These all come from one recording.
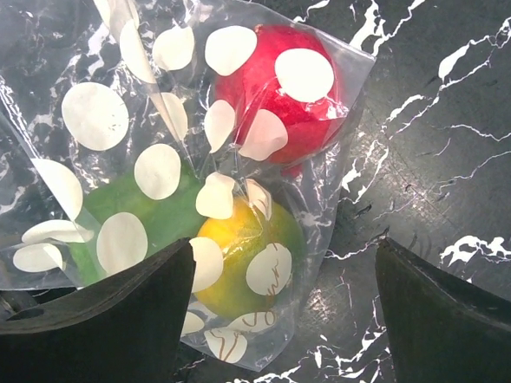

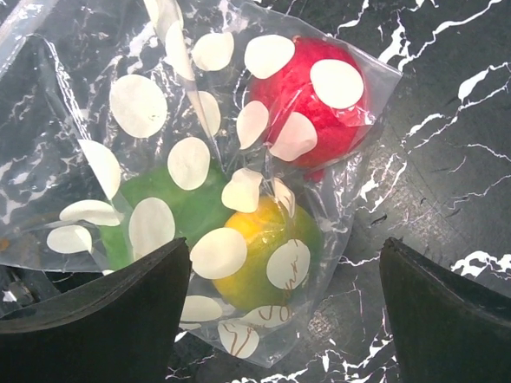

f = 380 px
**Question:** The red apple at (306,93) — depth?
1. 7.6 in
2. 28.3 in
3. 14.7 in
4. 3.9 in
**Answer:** 1

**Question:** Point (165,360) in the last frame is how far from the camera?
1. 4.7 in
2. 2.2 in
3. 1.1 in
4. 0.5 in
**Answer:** 1

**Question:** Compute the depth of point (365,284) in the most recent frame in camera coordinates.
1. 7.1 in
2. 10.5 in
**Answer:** 2

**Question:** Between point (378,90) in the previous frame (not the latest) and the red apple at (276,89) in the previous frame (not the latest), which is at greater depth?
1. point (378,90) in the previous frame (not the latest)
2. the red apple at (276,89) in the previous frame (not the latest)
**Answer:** 1

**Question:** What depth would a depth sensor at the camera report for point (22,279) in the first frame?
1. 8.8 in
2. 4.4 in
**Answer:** 1

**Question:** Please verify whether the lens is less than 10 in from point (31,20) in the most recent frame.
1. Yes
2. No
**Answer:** 1

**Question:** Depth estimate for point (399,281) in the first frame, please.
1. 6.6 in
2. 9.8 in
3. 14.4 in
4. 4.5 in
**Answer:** 4

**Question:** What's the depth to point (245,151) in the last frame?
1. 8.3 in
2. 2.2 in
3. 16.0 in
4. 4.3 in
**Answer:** 1

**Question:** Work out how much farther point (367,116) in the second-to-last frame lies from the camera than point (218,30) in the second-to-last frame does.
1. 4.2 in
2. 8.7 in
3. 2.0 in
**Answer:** 3

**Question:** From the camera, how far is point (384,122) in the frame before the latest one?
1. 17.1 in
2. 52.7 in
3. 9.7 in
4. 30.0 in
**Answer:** 3

